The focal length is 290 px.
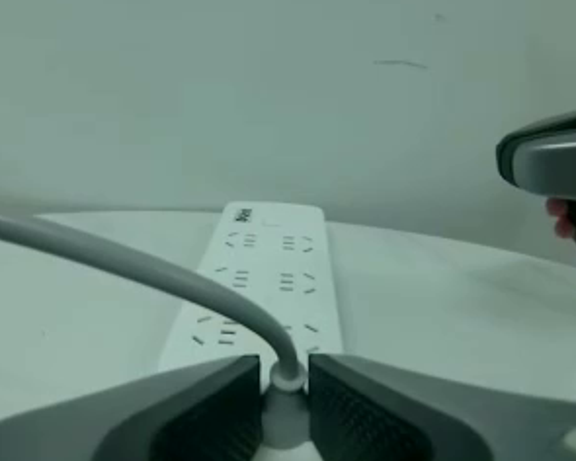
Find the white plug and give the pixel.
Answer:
[282, 405]

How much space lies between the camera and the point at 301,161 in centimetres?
29.4

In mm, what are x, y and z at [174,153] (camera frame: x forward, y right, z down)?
(279, -114, -77)

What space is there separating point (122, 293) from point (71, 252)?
0.17 metres

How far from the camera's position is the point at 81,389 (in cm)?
13.7

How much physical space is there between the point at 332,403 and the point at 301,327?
0.206 feet

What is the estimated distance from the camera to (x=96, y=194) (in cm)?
29.4

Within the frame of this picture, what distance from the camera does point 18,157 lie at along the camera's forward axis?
260mm

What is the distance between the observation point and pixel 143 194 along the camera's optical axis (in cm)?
29.9

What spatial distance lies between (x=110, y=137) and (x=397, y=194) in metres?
0.32

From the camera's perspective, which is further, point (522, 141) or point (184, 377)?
point (522, 141)

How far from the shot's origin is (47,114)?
24.1cm

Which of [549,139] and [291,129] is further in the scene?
[291,129]

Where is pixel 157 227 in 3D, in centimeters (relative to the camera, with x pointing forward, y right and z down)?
(28.3, -13.2, -0.2)

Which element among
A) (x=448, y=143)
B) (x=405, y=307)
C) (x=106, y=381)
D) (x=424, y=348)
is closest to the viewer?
(x=106, y=381)

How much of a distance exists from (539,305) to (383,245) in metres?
0.15

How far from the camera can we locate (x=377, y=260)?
0.842 ft

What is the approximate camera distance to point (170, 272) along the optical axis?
0.07 meters
